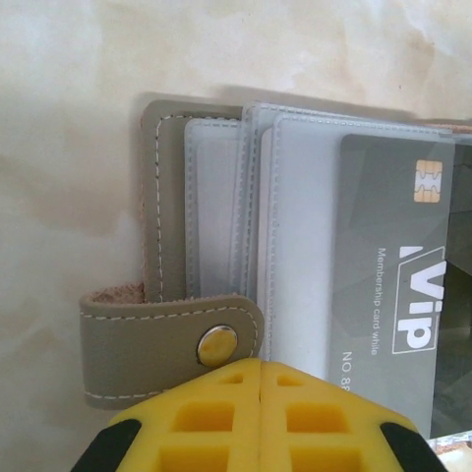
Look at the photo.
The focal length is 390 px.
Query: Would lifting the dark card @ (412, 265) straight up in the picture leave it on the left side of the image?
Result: no
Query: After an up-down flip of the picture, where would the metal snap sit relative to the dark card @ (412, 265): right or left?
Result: left
